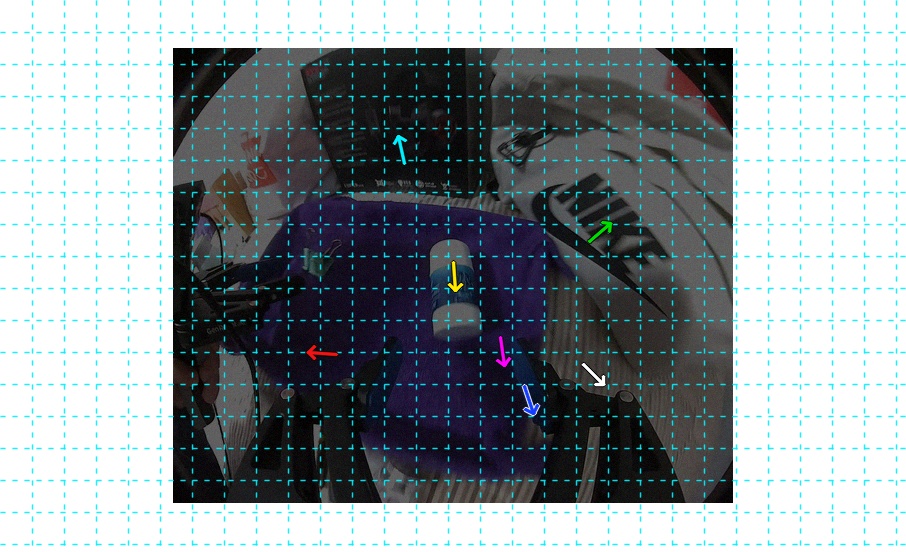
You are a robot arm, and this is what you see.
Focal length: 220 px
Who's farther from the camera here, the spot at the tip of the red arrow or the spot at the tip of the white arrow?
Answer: the spot at the tip of the red arrow
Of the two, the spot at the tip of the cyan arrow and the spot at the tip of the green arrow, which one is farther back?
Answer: the spot at the tip of the cyan arrow
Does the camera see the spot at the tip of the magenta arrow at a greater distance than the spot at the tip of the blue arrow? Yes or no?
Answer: yes
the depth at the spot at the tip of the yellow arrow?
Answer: 15.0 centimetres
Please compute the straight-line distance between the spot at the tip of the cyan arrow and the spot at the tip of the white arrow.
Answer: 32.4 centimetres
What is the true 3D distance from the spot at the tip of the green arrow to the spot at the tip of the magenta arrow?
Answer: 13.0 centimetres
